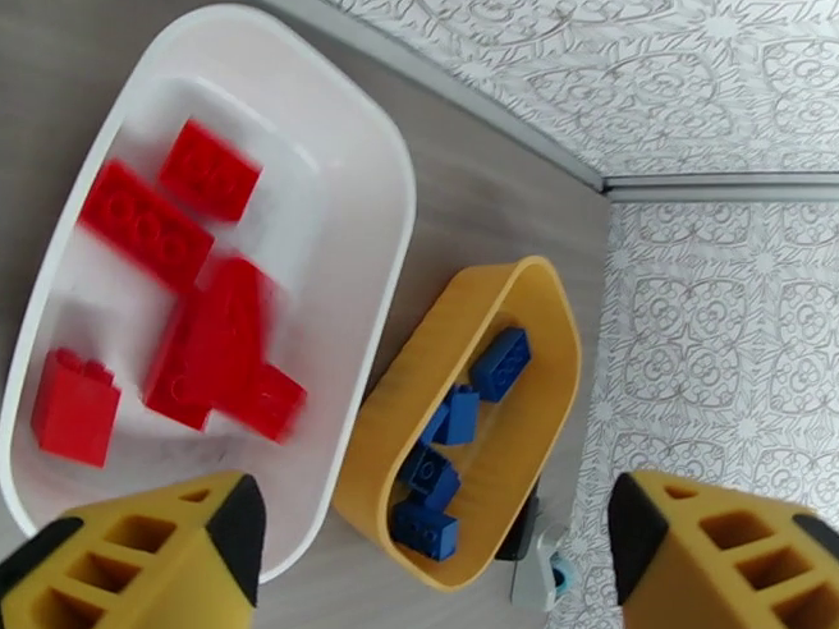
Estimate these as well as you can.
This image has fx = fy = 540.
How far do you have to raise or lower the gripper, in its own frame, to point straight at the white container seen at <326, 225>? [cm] 3.8 cm down
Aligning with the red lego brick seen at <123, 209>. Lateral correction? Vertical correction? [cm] 12.4 cm to the left / 1.0 cm up
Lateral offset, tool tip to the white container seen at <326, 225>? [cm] 5.1 cm to the left
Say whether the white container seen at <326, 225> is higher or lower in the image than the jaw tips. higher
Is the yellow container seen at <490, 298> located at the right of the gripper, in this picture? yep
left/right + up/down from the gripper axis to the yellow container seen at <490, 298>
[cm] 4.7 cm to the right / 10.3 cm down
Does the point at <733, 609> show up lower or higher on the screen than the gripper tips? lower
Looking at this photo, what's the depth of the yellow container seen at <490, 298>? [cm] 35.2 cm
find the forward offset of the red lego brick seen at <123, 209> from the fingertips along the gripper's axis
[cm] 12.8 cm
